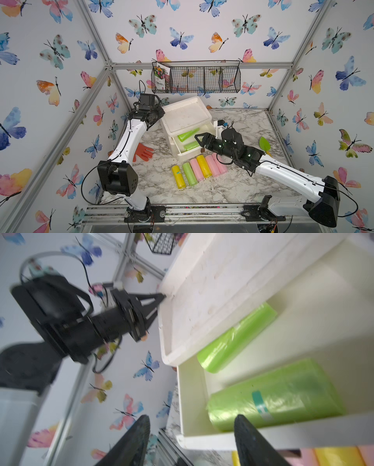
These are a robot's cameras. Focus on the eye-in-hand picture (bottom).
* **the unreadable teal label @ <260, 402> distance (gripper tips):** 8.4 centimetres
